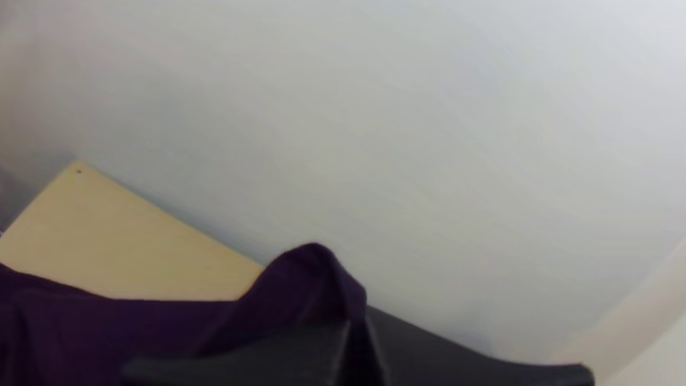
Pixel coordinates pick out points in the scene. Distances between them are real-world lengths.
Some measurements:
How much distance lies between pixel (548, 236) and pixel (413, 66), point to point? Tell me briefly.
It's about 19.0 inches.

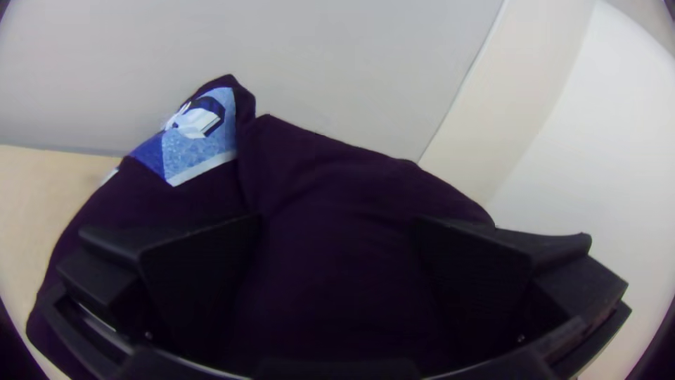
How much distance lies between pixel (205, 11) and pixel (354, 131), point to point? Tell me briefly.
It's about 12.7 inches.

